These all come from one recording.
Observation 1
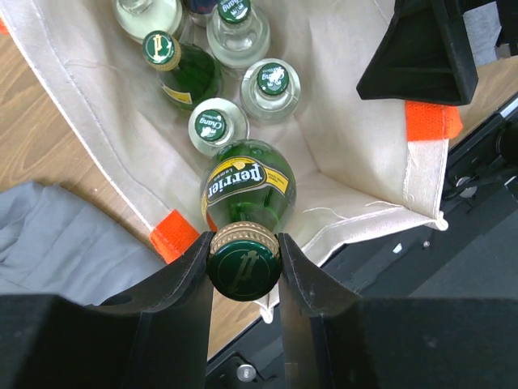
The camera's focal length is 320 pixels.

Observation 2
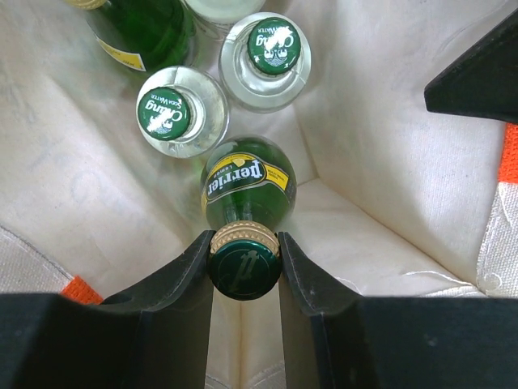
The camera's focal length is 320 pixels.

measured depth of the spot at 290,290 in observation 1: 3.2 inches
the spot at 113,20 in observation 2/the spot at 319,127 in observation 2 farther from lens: The spot at 319,127 in observation 2
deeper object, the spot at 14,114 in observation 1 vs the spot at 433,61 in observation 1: The spot at 14,114 in observation 1
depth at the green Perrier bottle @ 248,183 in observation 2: 6.5 inches
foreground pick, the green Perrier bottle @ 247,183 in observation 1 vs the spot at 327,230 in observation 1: The green Perrier bottle @ 247,183 in observation 1
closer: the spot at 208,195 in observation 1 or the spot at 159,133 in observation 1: The spot at 208,195 in observation 1
